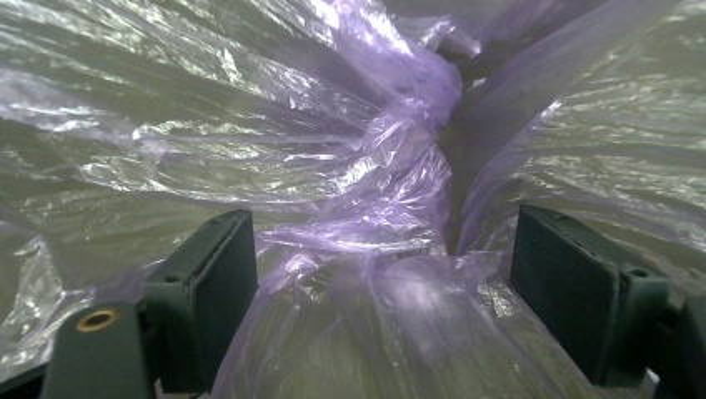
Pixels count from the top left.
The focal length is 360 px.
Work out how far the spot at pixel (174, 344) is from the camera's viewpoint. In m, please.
0.06m.

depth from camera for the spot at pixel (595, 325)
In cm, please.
7cm.

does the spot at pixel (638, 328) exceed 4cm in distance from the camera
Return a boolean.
True

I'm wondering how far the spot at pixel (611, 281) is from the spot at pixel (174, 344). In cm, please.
8cm.

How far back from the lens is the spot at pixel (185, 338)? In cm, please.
6cm.

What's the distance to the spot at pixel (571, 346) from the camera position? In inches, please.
3in.

